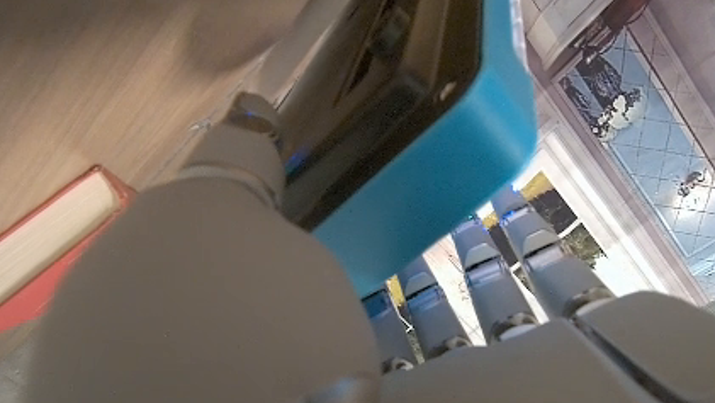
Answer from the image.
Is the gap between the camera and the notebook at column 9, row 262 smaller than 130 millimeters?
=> no
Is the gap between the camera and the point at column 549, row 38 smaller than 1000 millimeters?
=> yes
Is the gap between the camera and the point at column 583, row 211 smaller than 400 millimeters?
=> no
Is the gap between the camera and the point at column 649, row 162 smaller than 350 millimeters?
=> no
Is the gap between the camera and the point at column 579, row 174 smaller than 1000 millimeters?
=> yes
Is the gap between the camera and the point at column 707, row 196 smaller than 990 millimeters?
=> yes
